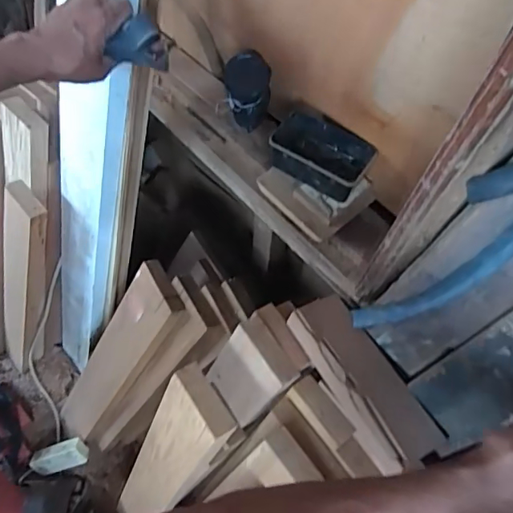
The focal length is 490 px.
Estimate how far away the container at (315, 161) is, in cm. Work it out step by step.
Opposite edges: (275, 129), (362, 177)
Actual span ≈ 14.8 cm
Span in the image = √((362 - 275)² + (177 - 129)²) = 99 px
Depth = focal length × actual span / span in the image = 490 × 14.8 / 99 = 73.3 cm
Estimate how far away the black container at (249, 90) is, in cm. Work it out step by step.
Opposite edges: (248, 49), (248, 132)
Actual span ≈ 13.7 cm
Span in the image = 132 - 49 = 83 px
Depth = focal length × actual span / span in the image = 490 × 13.7 / 83 = 80.9 cm
